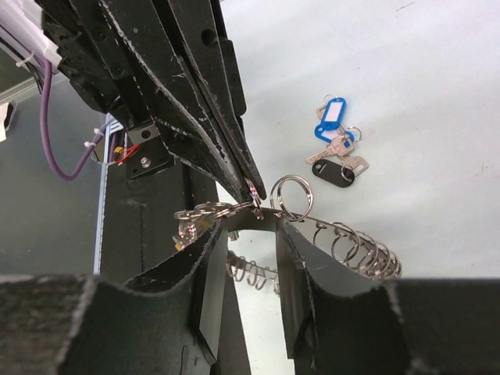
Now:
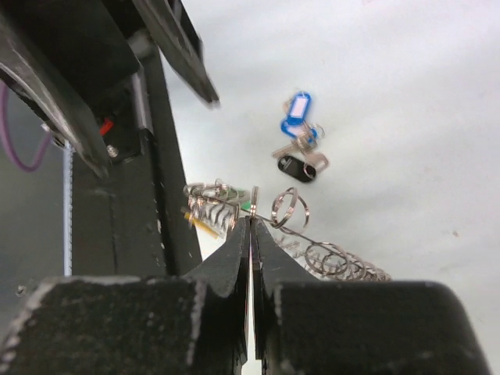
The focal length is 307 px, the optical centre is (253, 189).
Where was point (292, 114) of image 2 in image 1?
[326, 118]
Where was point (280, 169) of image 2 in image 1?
[315, 174]
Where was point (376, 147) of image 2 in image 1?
[421, 147]
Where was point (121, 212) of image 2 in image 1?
[151, 221]
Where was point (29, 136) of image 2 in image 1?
[72, 153]
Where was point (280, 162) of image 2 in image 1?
[315, 166]
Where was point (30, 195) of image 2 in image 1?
[67, 207]
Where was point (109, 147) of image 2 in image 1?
[144, 159]
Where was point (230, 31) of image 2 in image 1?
[263, 48]
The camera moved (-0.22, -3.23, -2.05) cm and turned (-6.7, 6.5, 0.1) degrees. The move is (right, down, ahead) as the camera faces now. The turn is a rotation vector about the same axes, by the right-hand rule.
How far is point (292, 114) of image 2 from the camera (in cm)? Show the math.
Match in image 1: (326, 118)
Lens distortion: small
Corrected for the turn = (326, 118) rotated by (6.7, -6.5, -0.1) degrees = (292, 81)
Parallax in y = 81 - 114 = -33 px
Pixels from centre = 81 - 189 = -108 px
Depth = (focal length * move down - pixels from centre * move ahead) / parallax = (307 * (-3.23) - (-108) * (-2.05)) / (-33) = (-991.61 - 221.4) / (-33) = -1213.01 / (-33) = 36.8 cm
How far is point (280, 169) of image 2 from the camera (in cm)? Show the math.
Match in image 1: (315, 174)
Lens distortion: small
Corrected for the turn = (315, 174) rotated by (6.7, -6.5, -0.1) degrees = (280, 138)
Parallax in y = 138 - 169 = -31 px
Pixels from centre = 138 - 189 = -51 px
Depth = (focal length * move down - pixels from centre * move ahead) / parallax = (307 * (-3.23) - (-51) * (-2.05)) / (-31) = (-991.61 - 104.55) / (-31) = -1096.16 / (-31) = 35.4 cm
